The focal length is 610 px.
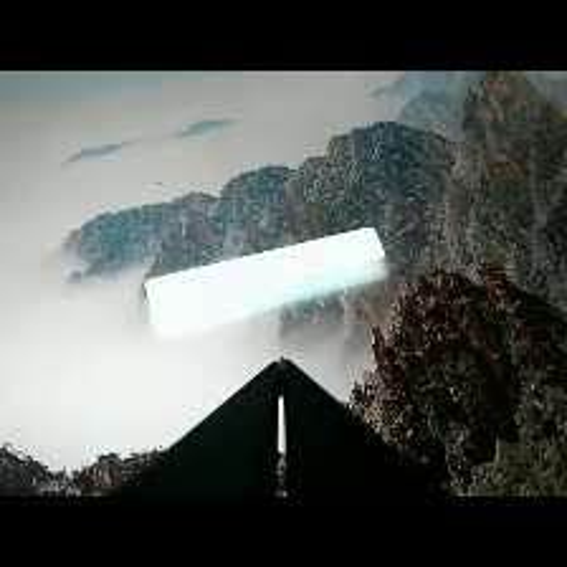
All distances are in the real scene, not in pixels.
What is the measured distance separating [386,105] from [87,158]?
282mm

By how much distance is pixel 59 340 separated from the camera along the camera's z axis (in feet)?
1.50

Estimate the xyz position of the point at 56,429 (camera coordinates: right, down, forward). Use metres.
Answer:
(-0.147, 0.097, 0.430)

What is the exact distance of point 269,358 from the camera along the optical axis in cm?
46.6

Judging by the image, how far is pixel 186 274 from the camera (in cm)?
48.8

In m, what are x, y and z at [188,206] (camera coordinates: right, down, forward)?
(-0.064, -0.073, 0.514)

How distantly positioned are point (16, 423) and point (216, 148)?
0.931 ft

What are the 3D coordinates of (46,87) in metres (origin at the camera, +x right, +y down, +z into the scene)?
(-0.194, -0.184, 0.542)

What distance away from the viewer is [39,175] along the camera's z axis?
511 mm

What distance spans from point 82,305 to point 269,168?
0.659 feet

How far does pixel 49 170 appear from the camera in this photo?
0.51 metres

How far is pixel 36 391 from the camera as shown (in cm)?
43.9

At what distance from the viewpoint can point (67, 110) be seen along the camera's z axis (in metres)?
0.54

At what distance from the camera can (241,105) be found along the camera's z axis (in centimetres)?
56.5

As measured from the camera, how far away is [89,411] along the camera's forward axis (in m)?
0.44

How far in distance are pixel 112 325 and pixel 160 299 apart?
1.64 inches

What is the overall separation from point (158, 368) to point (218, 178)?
0.588 ft

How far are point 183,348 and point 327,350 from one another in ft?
0.36
